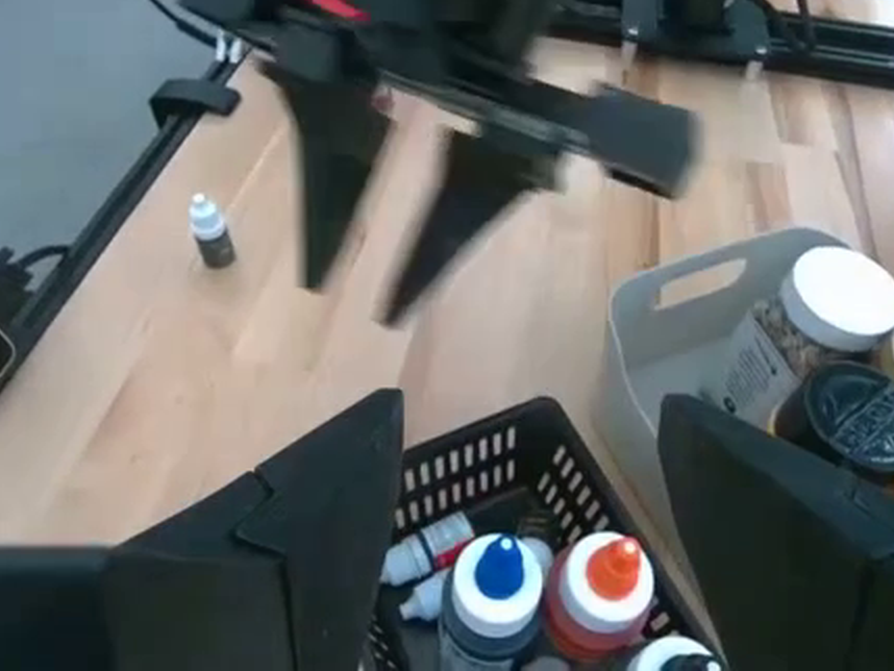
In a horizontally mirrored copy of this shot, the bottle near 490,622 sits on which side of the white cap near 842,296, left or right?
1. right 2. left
1. right
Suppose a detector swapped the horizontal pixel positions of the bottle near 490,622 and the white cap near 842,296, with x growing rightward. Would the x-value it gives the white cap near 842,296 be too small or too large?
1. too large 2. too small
2. too small
